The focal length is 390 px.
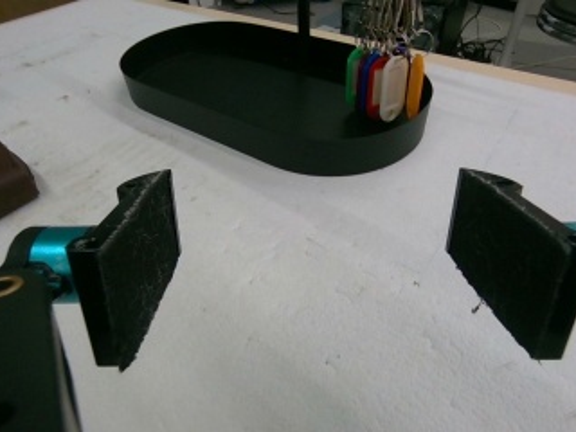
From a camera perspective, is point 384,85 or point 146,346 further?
point 384,85

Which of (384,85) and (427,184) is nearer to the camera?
(427,184)

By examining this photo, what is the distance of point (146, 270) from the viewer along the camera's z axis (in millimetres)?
89

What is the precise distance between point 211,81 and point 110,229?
13.18 inches

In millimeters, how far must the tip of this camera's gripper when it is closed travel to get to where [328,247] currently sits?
111

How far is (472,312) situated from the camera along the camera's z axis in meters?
0.188

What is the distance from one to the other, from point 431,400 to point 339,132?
20.3 cm

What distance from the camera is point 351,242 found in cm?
22.4

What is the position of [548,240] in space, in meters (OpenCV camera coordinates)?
(0.051, 0.005, 0.076)

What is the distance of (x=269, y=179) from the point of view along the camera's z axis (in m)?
0.269

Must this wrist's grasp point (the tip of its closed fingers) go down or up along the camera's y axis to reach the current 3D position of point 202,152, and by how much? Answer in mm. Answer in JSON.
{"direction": "up", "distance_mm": 55}

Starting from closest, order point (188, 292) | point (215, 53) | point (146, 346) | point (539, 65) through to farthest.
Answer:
1. point (146, 346)
2. point (188, 292)
3. point (215, 53)
4. point (539, 65)

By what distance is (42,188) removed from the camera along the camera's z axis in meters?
0.275

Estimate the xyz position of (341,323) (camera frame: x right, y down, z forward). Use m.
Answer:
(0.025, 0.051, 0.187)

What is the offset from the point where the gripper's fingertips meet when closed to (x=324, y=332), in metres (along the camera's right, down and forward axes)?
(0.010, 0.048, 0.072)

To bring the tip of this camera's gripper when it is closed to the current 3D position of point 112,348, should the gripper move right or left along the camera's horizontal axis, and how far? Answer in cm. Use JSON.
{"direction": "left", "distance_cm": 4.1}

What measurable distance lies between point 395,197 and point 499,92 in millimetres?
177

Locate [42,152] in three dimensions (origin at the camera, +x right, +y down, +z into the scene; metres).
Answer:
(-0.197, -0.051, 0.309)

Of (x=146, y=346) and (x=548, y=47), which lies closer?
(x=146, y=346)

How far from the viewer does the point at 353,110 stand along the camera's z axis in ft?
1.075

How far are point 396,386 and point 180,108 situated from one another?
24.9 centimetres

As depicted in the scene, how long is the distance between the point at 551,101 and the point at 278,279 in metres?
0.285

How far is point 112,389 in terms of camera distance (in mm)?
169

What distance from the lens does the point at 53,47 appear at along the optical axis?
1.575 feet

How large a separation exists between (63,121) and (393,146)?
28.5cm

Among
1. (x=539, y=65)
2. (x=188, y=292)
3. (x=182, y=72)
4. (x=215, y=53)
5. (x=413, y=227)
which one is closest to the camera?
(x=188, y=292)

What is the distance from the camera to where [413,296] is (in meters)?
0.196
